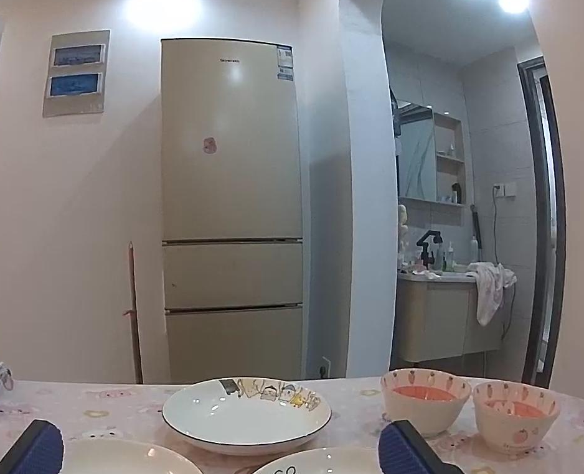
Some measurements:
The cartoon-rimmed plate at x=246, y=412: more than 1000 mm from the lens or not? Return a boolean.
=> False
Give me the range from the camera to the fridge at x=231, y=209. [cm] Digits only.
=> 136.3
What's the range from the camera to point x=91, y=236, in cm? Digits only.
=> 162.5
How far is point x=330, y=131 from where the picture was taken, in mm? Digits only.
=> 1787
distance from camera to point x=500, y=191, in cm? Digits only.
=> 218.2
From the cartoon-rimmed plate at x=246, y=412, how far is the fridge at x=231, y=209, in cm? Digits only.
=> 96.5
